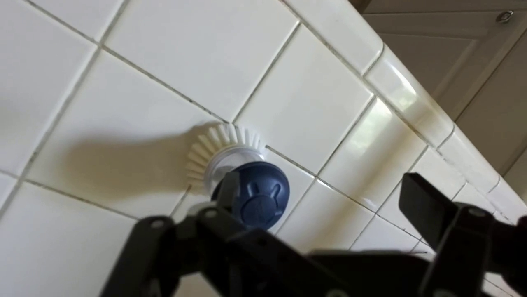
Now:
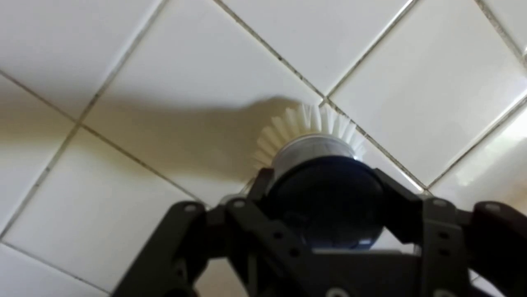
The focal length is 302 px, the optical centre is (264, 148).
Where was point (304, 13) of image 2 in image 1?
[204, 66]
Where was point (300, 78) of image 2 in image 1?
[209, 113]
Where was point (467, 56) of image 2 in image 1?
[325, 81]
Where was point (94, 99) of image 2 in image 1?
[33, 156]
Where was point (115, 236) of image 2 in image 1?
[70, 267]
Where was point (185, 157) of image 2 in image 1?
[124, 188]
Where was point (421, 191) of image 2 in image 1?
[313, 178]
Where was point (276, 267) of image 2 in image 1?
on the gripper
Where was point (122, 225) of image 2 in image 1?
[75, 256]
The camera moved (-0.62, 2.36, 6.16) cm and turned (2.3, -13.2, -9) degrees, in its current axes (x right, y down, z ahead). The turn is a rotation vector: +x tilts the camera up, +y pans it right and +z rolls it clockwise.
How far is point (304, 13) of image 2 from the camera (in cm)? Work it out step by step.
In image 1: (204, 66)
Lens distortion: small
Without the rotation = (204, 66) rotated by (-2.3, 13.2, 9) degrees = (287, 77)
Shift in y = 77 - 13 = 64 px
Pixels from centre = 77 - 148 = -71 px
Depth = (focal length * move down - pixels from centre * move ahead) / shift = (302 * 2.36 - (-71) * 6.16) / 64 = (712.72 - (-437.36)) / 64 = 1150.08 / 64 = 18.0 cm
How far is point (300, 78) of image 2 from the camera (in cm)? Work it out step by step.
In image 1: (209, 113)
Lens distortion: small
Without the rotation = (209, 113) rotated by (-2.3, 13.2, 9) degrees = (284, 123)
Shift in y = 123 - 78 = 45 px
Pixels from centre = 123 - 148 = -25 px
Depth = (focal length * move down - pixels from centre * move ahead) / shift = (302 * 2.36 - (-25) * 6.16) / 45 = (712.72 - (-154)) / 45 = 866.72 / 45 = 19.3 cm
